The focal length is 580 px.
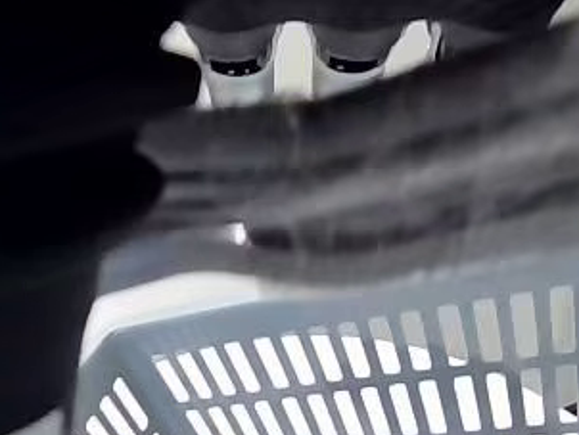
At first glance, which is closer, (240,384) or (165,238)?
(165,238)

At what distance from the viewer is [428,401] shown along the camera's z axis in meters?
0.313

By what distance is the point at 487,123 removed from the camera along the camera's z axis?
0.081 m

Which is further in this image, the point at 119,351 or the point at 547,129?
the point at 119,351

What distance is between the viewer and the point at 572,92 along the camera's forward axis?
0.074 meters

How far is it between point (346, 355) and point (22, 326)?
0.263 m

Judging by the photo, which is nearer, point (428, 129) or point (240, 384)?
point (428, 129)

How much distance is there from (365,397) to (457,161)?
10.06 inches

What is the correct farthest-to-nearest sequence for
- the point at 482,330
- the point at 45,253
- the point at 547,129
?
the point at 482,330 → the point at 547,129 → the point at 45,253

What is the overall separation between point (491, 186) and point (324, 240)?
0.085ft

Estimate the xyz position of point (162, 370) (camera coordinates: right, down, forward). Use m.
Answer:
(-0.074, 0.089, 0.325)

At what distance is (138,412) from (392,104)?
0.287m

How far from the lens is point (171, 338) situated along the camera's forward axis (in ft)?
1.034

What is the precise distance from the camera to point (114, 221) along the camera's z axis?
0.202 feet

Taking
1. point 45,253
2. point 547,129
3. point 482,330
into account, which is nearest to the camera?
point 45,253

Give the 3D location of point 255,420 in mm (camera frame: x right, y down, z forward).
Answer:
(-20, 121, 334)

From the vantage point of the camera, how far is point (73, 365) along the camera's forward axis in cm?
6.9

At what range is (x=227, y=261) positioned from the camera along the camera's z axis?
101 mm

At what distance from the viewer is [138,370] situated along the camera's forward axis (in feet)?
1.065

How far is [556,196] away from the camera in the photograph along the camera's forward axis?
88 mm

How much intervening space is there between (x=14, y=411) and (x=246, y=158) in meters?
0.045

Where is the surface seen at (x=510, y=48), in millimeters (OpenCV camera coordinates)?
(26, -20, 74)
